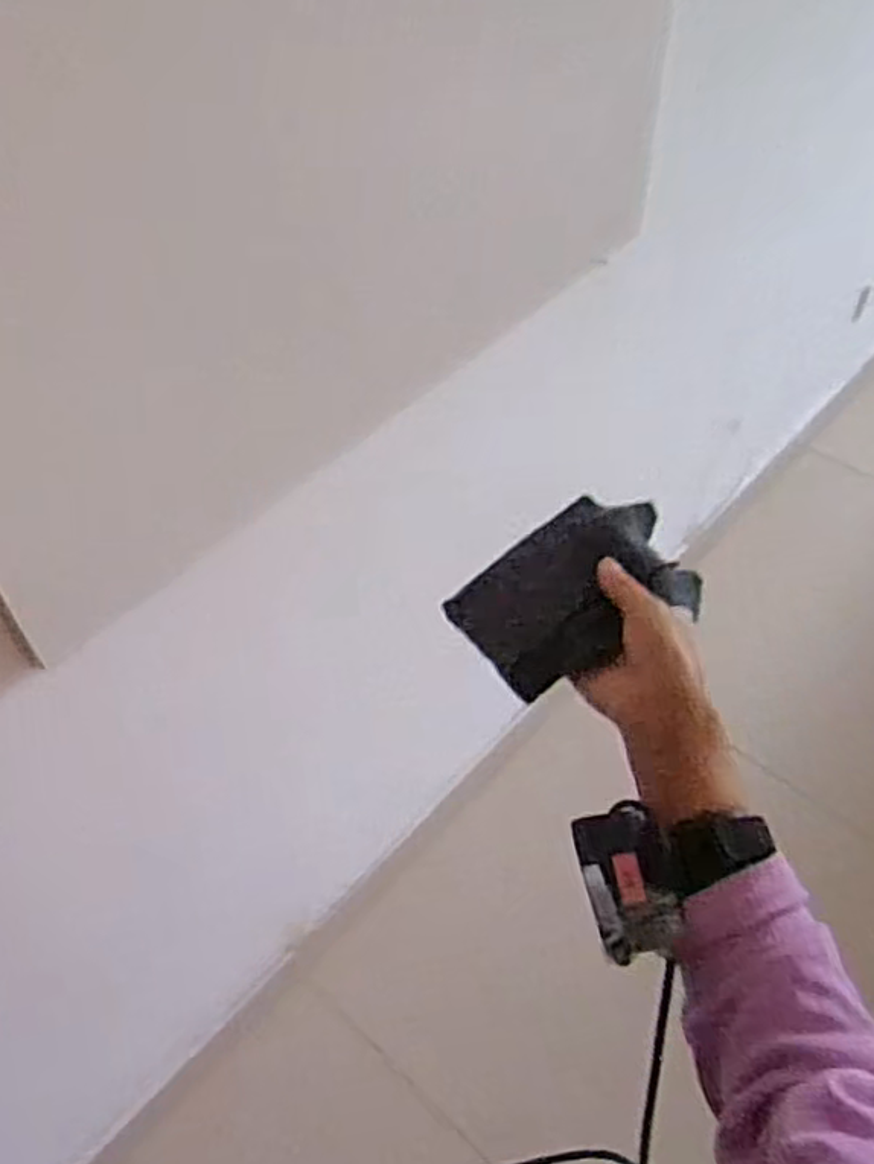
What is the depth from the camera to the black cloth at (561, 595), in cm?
62.6
